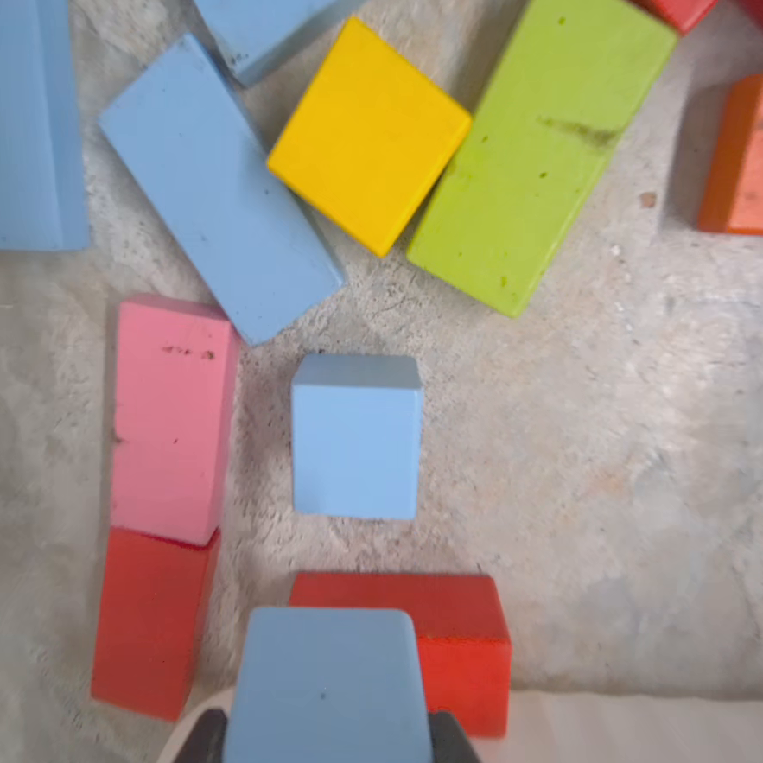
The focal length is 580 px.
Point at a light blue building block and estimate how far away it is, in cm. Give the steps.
Pixel: (327, 754)
Edges: (223, 752), (431, 752)
Size in pixels = 431 − 223 = 208 px
True size ≈ 2.7 cm
Depth = focal length × true size / size in pixels = 580 × 2.7 / 208 = 7.5 cm
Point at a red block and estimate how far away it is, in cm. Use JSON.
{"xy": [454, 607], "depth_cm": 15.3}
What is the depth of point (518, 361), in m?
0.147
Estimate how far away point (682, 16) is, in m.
0.112
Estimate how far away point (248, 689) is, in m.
0.082
